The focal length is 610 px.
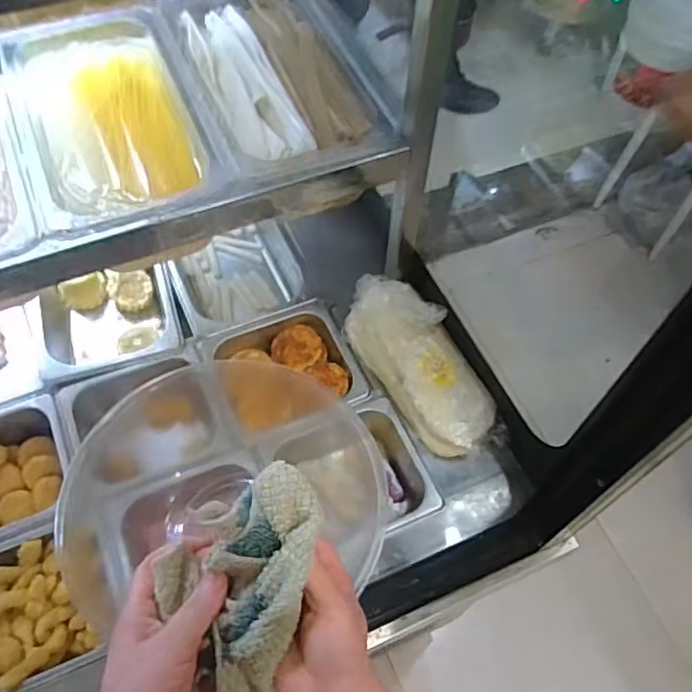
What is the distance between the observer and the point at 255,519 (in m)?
0.37

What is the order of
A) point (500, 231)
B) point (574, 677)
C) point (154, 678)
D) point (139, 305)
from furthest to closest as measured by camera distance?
point (500, 231), point (574, 677), point (139, 305), point (154, 678)

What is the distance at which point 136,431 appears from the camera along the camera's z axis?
0.78 metres

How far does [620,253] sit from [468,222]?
540 millimetres

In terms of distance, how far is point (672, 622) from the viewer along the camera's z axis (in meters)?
1.27

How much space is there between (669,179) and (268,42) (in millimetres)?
1457

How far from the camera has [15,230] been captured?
0.56 meters

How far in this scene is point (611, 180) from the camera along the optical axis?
193.8 cm

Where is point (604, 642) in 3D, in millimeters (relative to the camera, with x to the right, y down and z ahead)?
(565, 650, 1266)

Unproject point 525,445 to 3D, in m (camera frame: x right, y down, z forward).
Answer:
(0.211, 0.118, 0.703)

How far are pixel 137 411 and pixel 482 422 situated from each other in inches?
17.06

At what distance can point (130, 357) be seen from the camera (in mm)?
773

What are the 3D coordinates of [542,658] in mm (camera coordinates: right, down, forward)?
(422, 671, 1239)

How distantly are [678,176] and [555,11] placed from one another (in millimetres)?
739

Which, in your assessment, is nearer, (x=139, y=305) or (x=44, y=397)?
(x=44, y=397)

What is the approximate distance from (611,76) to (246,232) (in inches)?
63.92

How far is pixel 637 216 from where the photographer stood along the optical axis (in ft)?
6.19

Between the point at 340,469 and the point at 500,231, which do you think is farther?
the point at 500,231

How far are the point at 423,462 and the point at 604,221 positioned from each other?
5.049 ft

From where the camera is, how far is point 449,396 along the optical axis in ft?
2.32

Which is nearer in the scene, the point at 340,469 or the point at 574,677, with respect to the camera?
the point at 340,469

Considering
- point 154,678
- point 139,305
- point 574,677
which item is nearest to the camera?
point 154,678

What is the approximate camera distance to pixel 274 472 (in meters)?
0.38
